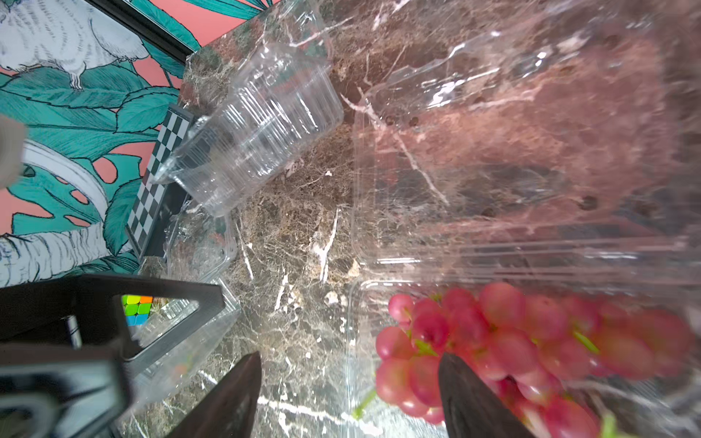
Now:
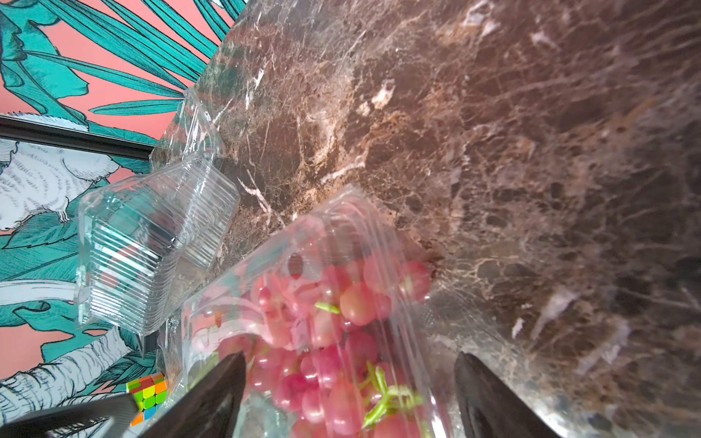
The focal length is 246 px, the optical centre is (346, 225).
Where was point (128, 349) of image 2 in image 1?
[107, 252]
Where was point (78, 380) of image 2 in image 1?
[45, 267]
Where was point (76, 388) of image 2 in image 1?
[40, 274]
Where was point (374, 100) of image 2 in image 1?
[559, 45]
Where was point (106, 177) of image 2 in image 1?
[132, 61]
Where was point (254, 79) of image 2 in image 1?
[393, 3]
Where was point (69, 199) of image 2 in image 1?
[86, 66]
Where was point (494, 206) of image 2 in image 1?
[681, 146]
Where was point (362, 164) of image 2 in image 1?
[528, 98]
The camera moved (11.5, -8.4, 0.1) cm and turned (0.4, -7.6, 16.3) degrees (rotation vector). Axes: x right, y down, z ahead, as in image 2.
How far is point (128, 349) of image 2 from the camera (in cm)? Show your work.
In image 1: (107, 252)
Lens distortion: small, but non-square pixels can throw off triangulation
Depth ≈ 56.4 cm
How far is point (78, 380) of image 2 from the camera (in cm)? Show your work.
In image 1: (45, 267)
Lens distortion: small, but non-square pixels can throw off triangulation
Depth ≈ 50.4 cm
